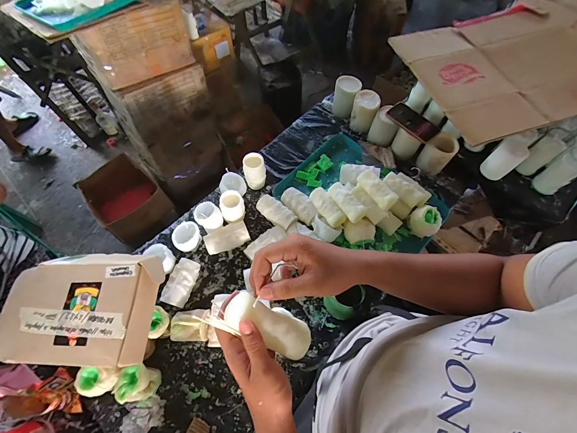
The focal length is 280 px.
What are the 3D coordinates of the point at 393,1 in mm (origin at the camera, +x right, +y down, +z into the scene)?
(836, -1705, 2212)

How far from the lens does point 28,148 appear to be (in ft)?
5.425

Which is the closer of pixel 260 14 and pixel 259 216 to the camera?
pixel 259 216

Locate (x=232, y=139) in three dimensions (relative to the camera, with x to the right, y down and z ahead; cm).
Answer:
(-32.0, -44.0, 159.3)

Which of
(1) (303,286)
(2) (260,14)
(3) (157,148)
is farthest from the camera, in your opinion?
(2) (260,14)

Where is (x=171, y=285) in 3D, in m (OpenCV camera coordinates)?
(-0.287, 0.171, 0.686)

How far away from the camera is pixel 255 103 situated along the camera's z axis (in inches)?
64.83

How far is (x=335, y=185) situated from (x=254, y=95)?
114.0cm

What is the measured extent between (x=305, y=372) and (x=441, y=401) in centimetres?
43.5

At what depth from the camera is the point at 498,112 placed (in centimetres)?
79.9

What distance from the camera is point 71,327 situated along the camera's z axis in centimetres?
55.5

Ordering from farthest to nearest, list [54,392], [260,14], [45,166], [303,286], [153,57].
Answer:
[260,14] > [45,166] > [153,57] > [54,392] > [303,286]

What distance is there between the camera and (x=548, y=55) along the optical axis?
92.6cm

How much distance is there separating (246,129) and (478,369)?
165.8 cm

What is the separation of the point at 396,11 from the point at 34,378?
3034mm

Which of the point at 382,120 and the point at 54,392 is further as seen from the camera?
the point at 382,120

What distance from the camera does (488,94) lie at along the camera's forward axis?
84.9 centimetres

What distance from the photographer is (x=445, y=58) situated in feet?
2.992

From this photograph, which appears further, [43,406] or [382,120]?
[382,120]

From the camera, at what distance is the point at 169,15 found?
96.6 cm

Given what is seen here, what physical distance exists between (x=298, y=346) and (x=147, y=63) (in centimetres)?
111.4

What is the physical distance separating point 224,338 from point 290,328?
83mm

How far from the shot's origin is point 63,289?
0.589 metres
